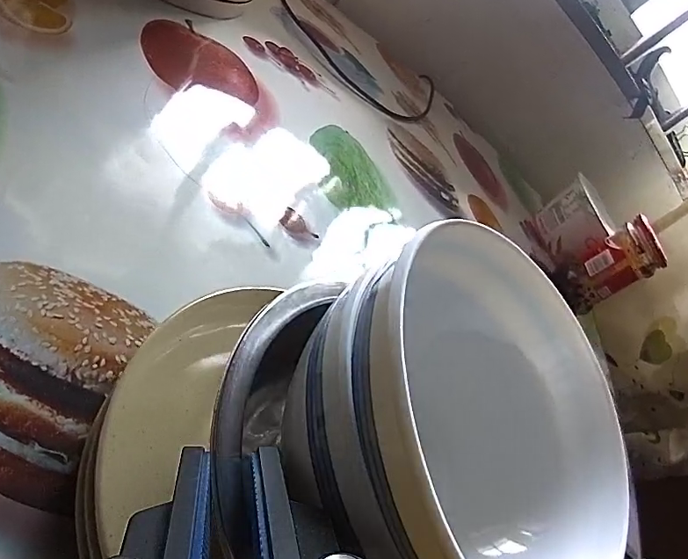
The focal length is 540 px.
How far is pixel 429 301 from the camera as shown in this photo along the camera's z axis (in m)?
0.154

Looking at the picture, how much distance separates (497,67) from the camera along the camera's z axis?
63.9 cm

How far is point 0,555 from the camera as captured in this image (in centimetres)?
11.3

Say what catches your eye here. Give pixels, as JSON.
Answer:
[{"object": "steel dish", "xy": [257, 333]}]

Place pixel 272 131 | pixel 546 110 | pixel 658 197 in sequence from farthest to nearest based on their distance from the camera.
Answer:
1. pixel 658 197
2. pixel 546 110
3. pixel 272 131

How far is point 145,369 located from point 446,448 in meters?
0.092

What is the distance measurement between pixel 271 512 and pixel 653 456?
846 mm

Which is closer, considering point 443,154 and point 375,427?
point 375,427

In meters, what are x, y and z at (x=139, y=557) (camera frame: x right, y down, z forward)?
(-0.032, 0.046, 0.075)

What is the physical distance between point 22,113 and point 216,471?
0.571 ft

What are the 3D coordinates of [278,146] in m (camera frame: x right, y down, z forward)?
(-0.037, -0.078, 0.310)

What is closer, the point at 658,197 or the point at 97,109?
the point at 97,109

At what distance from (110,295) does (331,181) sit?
18.3 centimetres

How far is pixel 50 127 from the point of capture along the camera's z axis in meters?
0.198

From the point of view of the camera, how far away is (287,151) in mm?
316

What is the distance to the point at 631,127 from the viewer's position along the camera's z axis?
2.280 feet

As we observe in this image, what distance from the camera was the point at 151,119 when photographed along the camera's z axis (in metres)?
0.245

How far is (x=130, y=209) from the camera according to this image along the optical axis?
0.209m
